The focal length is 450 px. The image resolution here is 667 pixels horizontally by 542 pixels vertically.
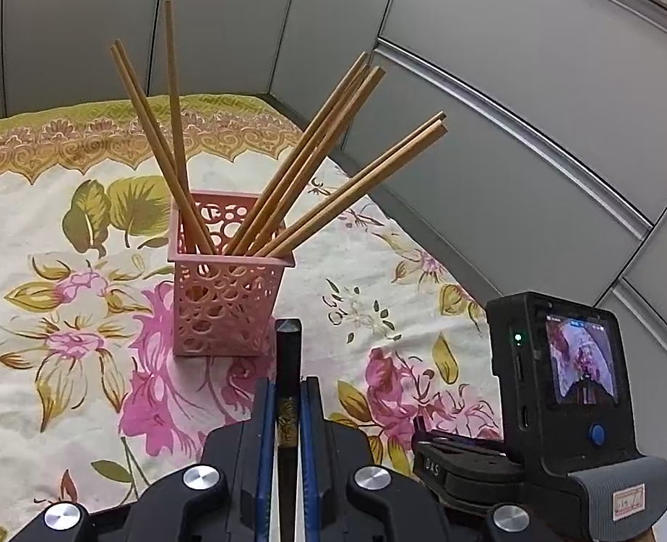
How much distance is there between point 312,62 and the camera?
1148mm

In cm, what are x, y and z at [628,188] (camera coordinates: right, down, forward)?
(49.7, -13.8, 62.0)

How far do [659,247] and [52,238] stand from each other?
2.740 feet

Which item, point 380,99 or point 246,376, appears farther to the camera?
point 380,99

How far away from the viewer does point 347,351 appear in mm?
362

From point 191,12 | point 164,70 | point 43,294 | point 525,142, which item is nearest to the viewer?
point 43,294

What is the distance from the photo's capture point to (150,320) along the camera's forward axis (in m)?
0.326

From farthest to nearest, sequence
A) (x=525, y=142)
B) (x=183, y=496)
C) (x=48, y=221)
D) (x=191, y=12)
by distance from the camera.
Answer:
(x=191, y=12) > (x=525, y=142) > (x=48, y=221) > (x=183, y=496)

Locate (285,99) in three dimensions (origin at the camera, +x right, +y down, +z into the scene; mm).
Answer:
(-140, -526, 1292)

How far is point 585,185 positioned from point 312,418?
76.1 centimetres

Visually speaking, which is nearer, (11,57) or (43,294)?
(43,294)

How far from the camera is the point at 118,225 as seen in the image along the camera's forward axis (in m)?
0.389

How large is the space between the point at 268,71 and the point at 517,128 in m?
0.832

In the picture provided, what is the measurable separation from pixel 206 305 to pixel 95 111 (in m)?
0.408

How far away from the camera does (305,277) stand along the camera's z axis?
1.365 feet

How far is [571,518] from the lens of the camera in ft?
0.415

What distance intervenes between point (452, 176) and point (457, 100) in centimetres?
16.2

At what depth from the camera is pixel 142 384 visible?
283 millimetres

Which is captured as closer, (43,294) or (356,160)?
(43,294)

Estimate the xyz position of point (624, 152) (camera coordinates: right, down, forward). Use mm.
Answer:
(488, -198, 608)

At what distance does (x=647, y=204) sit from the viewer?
0.598 metres

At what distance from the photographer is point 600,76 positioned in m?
0.599

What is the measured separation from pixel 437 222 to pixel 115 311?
2.557 feet
